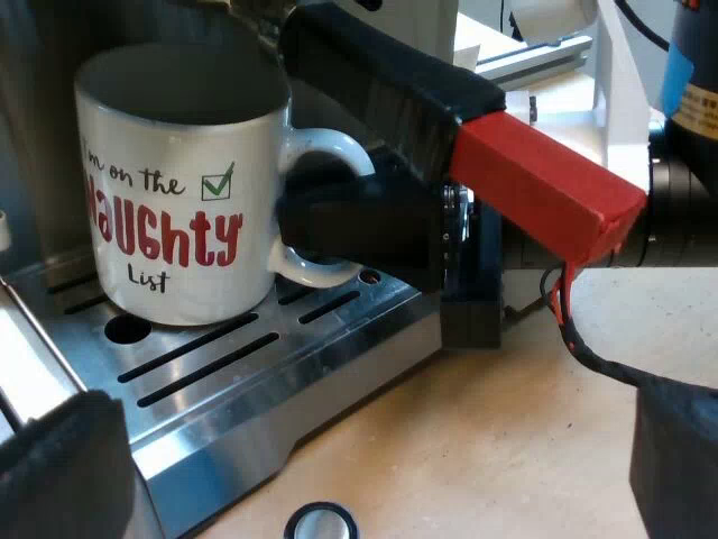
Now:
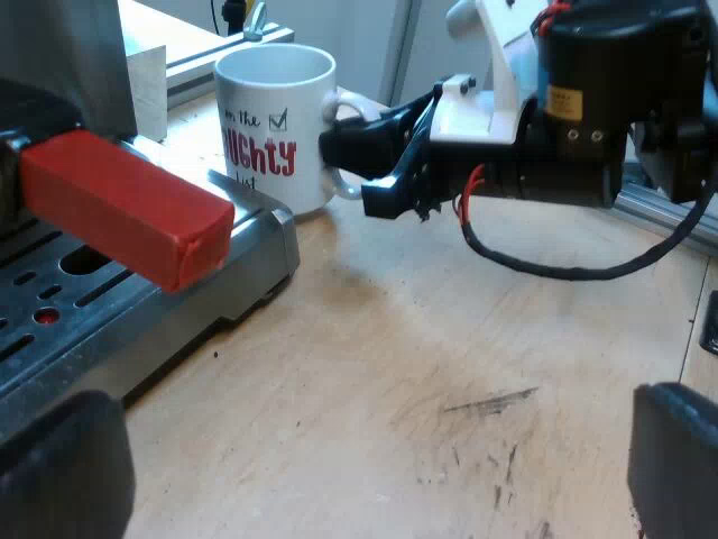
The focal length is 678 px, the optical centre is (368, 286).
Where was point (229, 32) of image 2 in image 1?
[513, 35]
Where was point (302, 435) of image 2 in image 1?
[573, 438]
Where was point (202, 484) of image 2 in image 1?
[475, 460]
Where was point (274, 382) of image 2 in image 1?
[547, 380]
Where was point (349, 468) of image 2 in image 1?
[620, 483]
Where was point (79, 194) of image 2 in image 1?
[509, 167]
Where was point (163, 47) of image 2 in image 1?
[477, 47]
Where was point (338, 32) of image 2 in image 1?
hidden
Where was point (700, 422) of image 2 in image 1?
on the gripper
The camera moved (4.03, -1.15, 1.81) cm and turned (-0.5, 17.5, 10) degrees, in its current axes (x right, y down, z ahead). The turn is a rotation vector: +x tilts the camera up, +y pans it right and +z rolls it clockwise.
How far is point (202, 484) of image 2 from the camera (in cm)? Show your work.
In image 1: (475, 460)
Lens distortion: small
Corrected for the turn = (475, 460) rotated by (0.5, -17.5, -10) degrees = (295, 449)
Disparity in x = 295 − 202 = 93 px
Pixels from centre = 295 − 368 = -73 px
Depth = (focal length × move right − pixels from centre × move ahead) / disparity = (678 × 4.03 − (-73) × 1.81) / 93 = (2732.34 − (-132.13)) / 93 = 2864.47 / 93 = 30.8 cm
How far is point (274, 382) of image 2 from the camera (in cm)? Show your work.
In image 1: (547, 380)
Lens distortion: small
Corrected for the turn = (547, 380) rotated by (0.5, -17.5, -10) degrees = (349, 357)
Disparity in x = 349 − 274 = 75 px
Pixels from centre = 349 − 368 = -19 px
Depth = (focal length × move right − pixels from centre × move ahead) / disparity = (678 × 4.03 − (-19) × 1.81) / 75 = (2732.34 − (-34.39)) / 75 = 2766.73 / 75 = 36.9 cm
